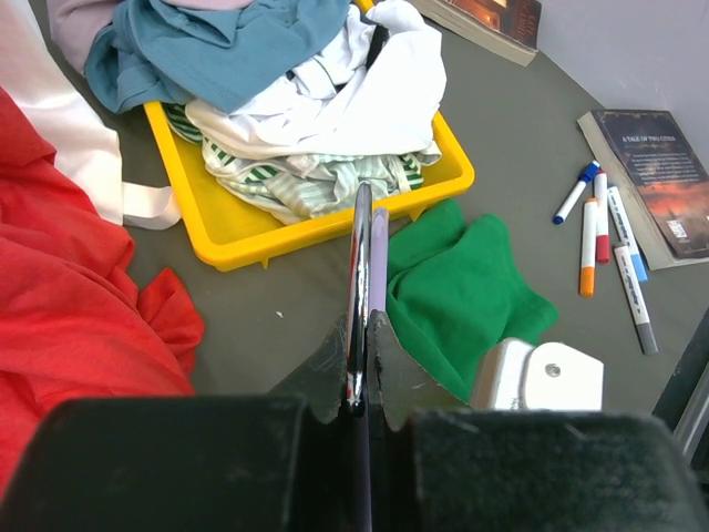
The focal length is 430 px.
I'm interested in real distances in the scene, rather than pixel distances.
The Euclidean distance from the spot at pixel (509, 21) to the spot at pixel (216, 476) measures 66.7 centimeters.
The depth at the spot at pixel (509, 21) is 56.7 centimeters.
Measured in 3D, the distance from the spot at pixel (452, 26) to the spot at pixel (78, 362) is 55.5 centimeters.
The depth at the spot at pixel (78, 362) is 22.7 centimeters.
Along the camera's viewing axis, the spot at pixel (30, 226) is 25.6 centimeters out.
In this image, the depth of the spot at pixel (519, 102) is roughly 53.6 centimeters.
In terms of distance to the camera, between the spot at pixel (452, 26) and the spot at pixel (216, 476) the larger belongs to the spot at pixel (452, 26).
